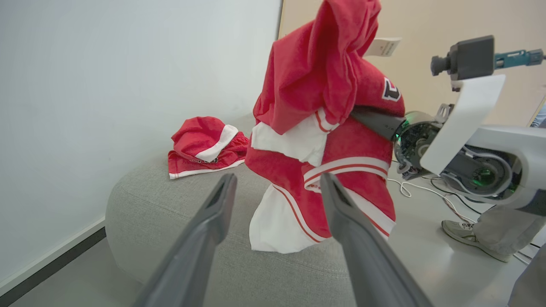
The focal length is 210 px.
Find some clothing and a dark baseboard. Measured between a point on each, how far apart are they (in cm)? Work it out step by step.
Clothing: at (211, 143), depth: about 43.2 cm
Dark baseboard: at (97, 237), depth: about 63.1 cm
Offset in the image plane: about 50.6 cm
Depth offset = 63.1 - 43.2 = 19.9 cm
Straight-line distance = sqrt(offset in the image plane^2 + depth offset^2) = sqrt(50.6^2 + 19.9^2) = 54.4 cm
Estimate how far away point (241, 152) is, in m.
0.489
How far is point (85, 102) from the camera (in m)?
0.504
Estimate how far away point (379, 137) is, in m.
0.216
